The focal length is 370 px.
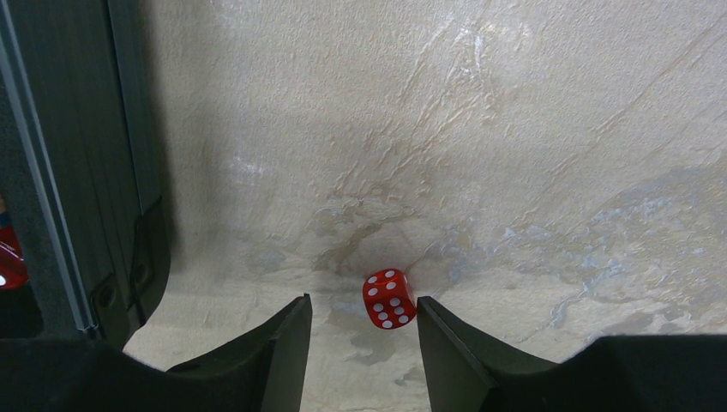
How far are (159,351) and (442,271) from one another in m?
0.14

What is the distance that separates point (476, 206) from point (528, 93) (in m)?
0.04

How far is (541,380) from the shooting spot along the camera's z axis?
0.145ft

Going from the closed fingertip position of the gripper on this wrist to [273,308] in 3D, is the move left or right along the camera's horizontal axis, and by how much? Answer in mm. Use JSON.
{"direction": "left", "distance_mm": 41}

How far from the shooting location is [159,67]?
0.398ft

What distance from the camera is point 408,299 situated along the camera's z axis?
0.15m

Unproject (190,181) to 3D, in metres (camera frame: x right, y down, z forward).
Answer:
(-0.067, -0.011, 0.139)

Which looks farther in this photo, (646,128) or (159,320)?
(159,320)

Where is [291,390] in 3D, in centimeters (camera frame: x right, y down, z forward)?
(-2.1, 4.8, 10.0)

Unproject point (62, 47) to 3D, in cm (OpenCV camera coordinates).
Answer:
(-6.8, -3.6, 8.2)

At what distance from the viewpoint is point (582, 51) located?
120 mm

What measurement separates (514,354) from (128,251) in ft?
0.37

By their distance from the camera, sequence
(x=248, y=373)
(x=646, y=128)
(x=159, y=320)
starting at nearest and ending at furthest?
(x=248, y=373)
(x=646, y=128)
(x=159, y=320)

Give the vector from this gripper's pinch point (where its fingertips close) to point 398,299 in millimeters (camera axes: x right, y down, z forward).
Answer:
(13, -1, 1)

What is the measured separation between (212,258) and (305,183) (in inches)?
2.11

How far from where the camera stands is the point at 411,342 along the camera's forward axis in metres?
0.18

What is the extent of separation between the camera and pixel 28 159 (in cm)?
8.1

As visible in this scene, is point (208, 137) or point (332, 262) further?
point (332, 262)

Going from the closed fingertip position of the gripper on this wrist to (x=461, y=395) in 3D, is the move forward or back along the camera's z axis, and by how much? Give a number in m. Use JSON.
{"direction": "back", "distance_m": 0.068}

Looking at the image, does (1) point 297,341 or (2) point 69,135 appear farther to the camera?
(1) point 297,341

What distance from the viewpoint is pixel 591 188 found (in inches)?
5.58

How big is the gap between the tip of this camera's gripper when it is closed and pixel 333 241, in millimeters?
27

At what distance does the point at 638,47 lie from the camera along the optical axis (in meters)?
0.12

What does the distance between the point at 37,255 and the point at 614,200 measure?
18.7 centimetres

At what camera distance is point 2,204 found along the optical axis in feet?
0.28

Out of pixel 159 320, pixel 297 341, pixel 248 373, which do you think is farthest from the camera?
pixel 159 320

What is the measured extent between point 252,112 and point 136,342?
12.9cm
